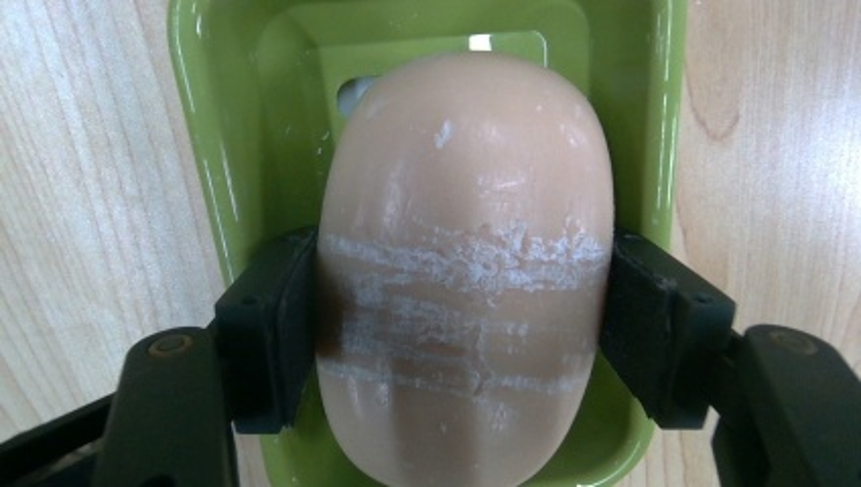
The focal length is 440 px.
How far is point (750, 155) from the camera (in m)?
0.125
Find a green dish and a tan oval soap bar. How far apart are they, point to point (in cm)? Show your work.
Green dish: at (267, 55), depth ≈ 9.0 cm
Tan oval soap bar: at (468, 222), depth ≈ 6.0 cm
Offset across the image ≈ 5.2 cm
Depth offset = 9.0 - 6.0 = 3.0 cm
Total distance = √(offset across the image² + depth offset²) = √(5.2² + 3.0²) = 6.0 cm
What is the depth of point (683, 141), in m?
0.123
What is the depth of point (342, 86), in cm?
10.3
